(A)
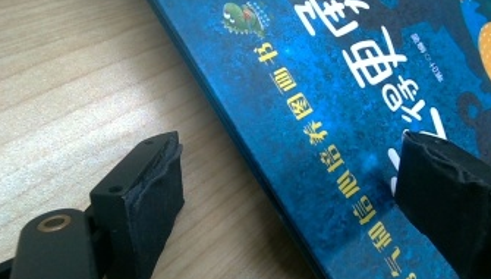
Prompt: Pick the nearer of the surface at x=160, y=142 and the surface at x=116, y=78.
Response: the surface at x=160, y=142

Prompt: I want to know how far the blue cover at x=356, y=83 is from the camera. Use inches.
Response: 4.2 inches

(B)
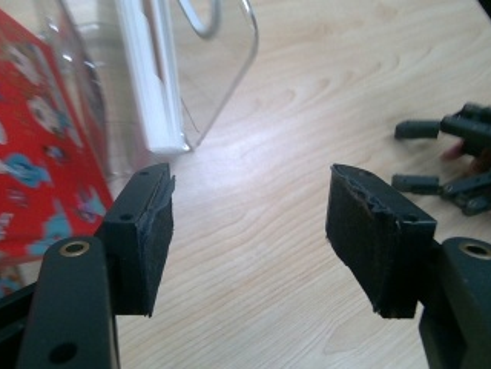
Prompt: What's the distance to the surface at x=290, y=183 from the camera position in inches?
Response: 12.4 inches

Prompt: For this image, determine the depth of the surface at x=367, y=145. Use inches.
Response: 14.3 inches

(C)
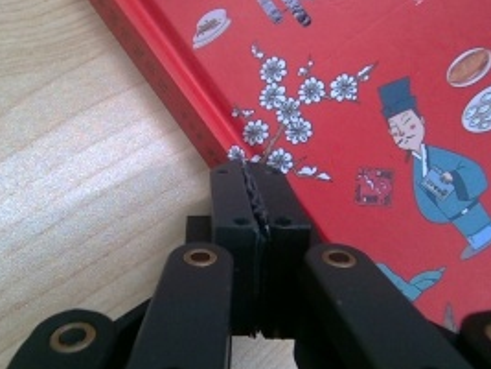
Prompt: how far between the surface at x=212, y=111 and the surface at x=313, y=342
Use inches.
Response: 2.2 inches

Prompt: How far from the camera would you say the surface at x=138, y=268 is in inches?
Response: 3.8 inches

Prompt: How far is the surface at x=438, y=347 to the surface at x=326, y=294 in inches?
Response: 0.6 inches

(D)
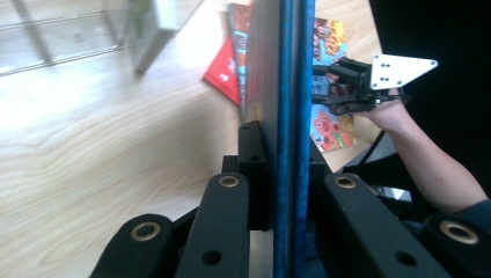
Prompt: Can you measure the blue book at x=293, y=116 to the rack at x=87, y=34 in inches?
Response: 13.0 inches

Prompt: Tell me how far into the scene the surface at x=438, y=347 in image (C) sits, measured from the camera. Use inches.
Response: 2.1 inches

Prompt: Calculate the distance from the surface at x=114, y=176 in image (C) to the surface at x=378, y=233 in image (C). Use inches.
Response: 2.8 inches

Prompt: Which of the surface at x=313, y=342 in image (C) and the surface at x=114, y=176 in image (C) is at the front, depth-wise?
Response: the surface at x=313, y=342 in image (C)

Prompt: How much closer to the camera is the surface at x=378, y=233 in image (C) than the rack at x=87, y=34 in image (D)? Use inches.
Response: 7.6 inches

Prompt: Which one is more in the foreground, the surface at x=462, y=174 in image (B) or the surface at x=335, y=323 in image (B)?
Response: the surface at x=335, y=323 in image (B)

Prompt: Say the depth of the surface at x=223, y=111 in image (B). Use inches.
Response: 12.3 inches

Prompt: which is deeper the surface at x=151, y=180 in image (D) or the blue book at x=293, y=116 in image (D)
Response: the surface at x=151, y=180 in image (D)

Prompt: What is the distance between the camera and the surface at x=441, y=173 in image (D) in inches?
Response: 17.9 inches

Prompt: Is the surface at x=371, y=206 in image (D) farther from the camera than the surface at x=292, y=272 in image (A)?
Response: no

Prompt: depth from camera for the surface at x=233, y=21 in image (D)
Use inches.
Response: 15.1 inches

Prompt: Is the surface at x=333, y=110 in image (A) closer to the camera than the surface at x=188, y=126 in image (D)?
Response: yes

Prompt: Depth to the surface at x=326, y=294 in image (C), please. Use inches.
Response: 2.5 inches

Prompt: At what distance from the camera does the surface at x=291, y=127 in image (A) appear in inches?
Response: 3.7 inches

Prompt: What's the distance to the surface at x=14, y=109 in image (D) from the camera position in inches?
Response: 10.4 inches

